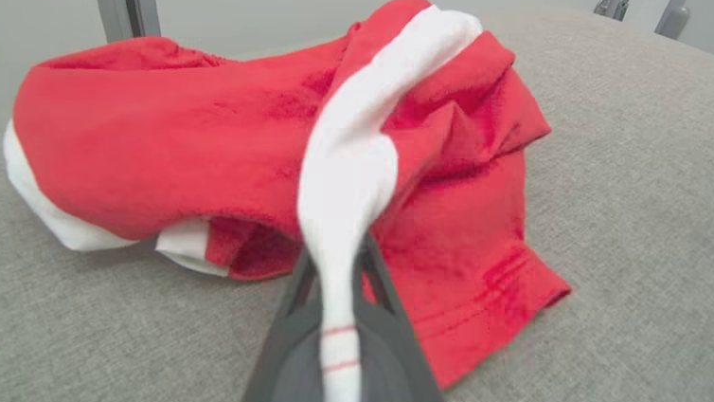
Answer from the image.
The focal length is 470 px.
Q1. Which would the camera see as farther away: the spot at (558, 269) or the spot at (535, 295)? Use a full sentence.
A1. Between the spot at (558, 269) and the spot at (535, 295), the one lying at greater depth is the spot at (558, 269).

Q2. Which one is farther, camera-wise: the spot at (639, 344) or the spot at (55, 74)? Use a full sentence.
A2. Of the spot at (639, 344) and the spot at (55, 74), the one with the larger depth is the spot at (55, 74).

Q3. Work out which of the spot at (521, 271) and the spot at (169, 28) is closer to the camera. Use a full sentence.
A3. Of the spot at (521, 271) and the spot at (169, 28), the camera is closer to the spot at (521, 271).

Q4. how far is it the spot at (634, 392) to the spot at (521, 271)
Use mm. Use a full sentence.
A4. A straight line from the spot at (634, 392) to the spot at (521, 271) would be 51 mm long.

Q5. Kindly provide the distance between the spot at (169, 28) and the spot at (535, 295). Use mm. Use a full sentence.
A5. The distance from the spot at (169, 28) to the spot at (535, 295) is 563 mm.

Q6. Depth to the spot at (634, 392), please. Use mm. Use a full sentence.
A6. The z-distance from the camera to the spot at (634, 392) is 147 mm.

